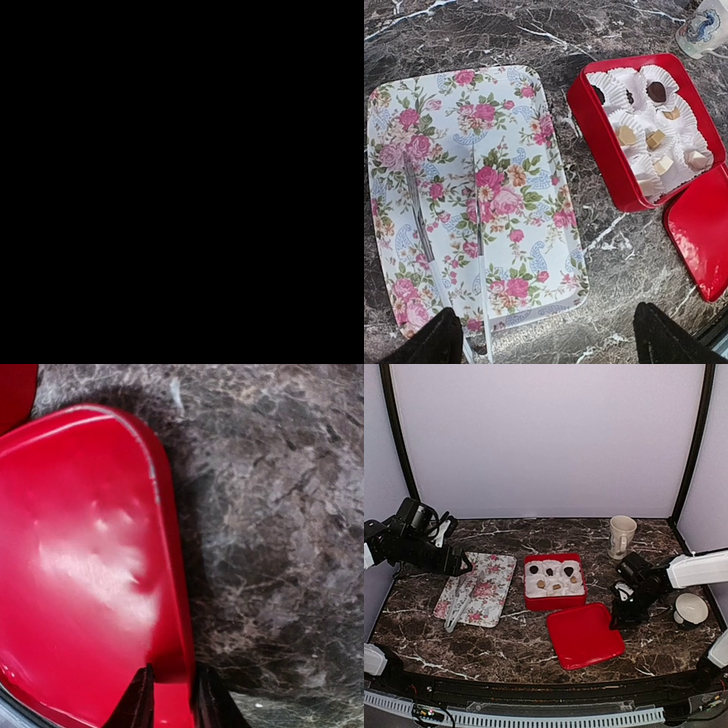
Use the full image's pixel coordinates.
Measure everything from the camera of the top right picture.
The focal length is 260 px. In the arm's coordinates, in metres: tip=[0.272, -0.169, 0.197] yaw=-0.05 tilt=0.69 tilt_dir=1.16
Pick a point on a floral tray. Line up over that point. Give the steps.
Floral tray: pixel (527, 129)
Spot straight below the gripper: (500, 271)
Offset right in the image ≈ 0.028 m
Offset up in the image ≈ 0.161 m
Image right, in the arm's axes = (cos(yaw), sin(yaw)) = (cos(-0.05), sin(-0.05)) = (0.999, -0.050)
Image up, in the arm's axes = (-sin(yaw), cos(yaw)) = (0.050, 0.999)
Move = offset right × image right + offset up × image up = 0.028 × (0.999, -0.050) + 0.161 × (0.050, 0.999) = (0.036, 0.159) m
Goal = tip + move = (0.272, -0.169) + (0.036, 0.159) = (0.308, -0.010) m
Length of the move = √(0.036² + 0.159²) = 0.163 m
Lined up before the move (within 0.02 m)? 0.163 ≥ 0.02, so no
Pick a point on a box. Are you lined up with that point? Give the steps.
Box: pixel (599, 144)
Spot straight below the gripper: (500, 271)
Offset right in the image ≈ 0.109 m
Offset up in the image ≈ 0.141 m
Image right, in the arm's axes = (cos(yaw), sin(yaw)) = (cos(-0.05), sin(-0.05)) = (0.999, -0.050)
Image up, in the arm's axes = (-sin(yaw), cos(yaw)) = (0.050, 0.999)
Move = offset right × image right + offset up × image up = 0.109 × (0.999, -0.050) + 0.141 × (0.050, 0.999) = (0.116, 0.135) m
Goal = tip + move = (0.272, -0.169) + (0.116, 0.135) = (0.388, -0.034) m
Length of the move = √(0.116² + 0.135²) = 0.178 m
Lined up (within 0.02 m)? 0.178 ≥ 0.02, so no
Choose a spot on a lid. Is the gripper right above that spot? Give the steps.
Lid: pixel (709, 227)
Spot straight below the gripper: (500, 271)
Offset right in the image ≈ 0.318 m
Offset up in the image ≈ 0.037 m
Image right, in the arm's axes = (cos(yaw), sin(yaw)) = (cos(-0.05), sin(-0.05)) = (0.999, -0.050)
Image up, in the arm's axes = (-sin(yaw), cos(yaw)) = (0.050, 0.999)
Move = offset right × image right + offset up × image up = 0.318 × (0.999, -0.050) + 0.037 × (0.050, 0.999) = (0.320, 0.021) m
Goal = tip + move = (0.272, -0.169) + (0.320, 0.021) = (0.592, -0.148) m
Length of the move = √(0.320² + 0.021²) = 0.321 m
Lined up (within 0.02 m)? 0.321 ≥ 0.02, so no
